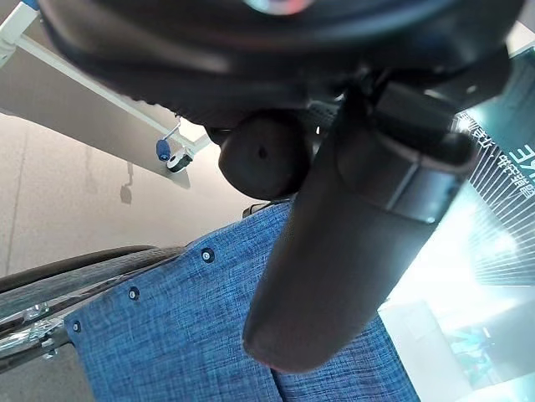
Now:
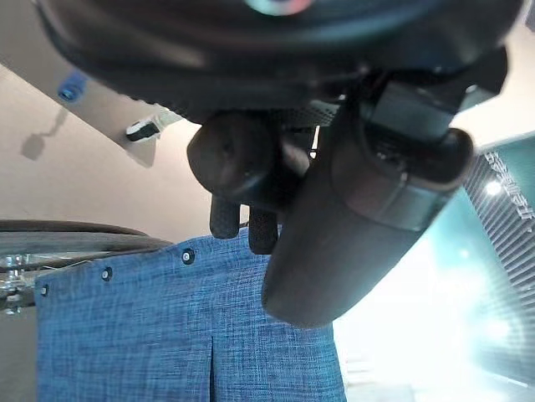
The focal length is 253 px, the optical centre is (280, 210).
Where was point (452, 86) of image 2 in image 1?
on the gripper
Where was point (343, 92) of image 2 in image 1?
on the gripper
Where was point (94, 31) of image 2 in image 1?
on the gripper
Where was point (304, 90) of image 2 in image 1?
on the gripper
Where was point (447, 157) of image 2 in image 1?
on the gripper
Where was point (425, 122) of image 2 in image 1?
on the gripper
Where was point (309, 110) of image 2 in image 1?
on the gripper
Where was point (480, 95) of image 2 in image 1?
on the gripper
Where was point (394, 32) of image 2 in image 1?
on the gripper
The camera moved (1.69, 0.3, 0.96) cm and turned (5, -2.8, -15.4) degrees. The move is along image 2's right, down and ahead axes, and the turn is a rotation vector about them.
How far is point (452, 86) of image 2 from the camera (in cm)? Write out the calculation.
Same point in image 1: it moves with the camera, so can't triangulate
Depth by eye ≈ 4.8 cm
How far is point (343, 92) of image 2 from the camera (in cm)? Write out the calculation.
Same point in image 1: it moves with the camera, so can't triangulate
Depth by eye ≈ 5.2 cm
